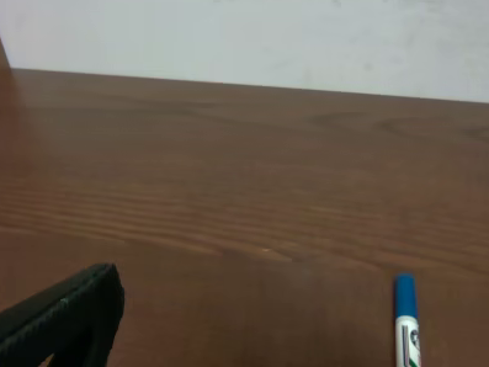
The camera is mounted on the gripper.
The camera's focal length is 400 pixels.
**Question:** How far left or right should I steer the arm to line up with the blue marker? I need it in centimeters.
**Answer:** 6.7 cm to the right

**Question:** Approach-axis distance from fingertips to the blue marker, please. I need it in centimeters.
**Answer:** 11.0 cm

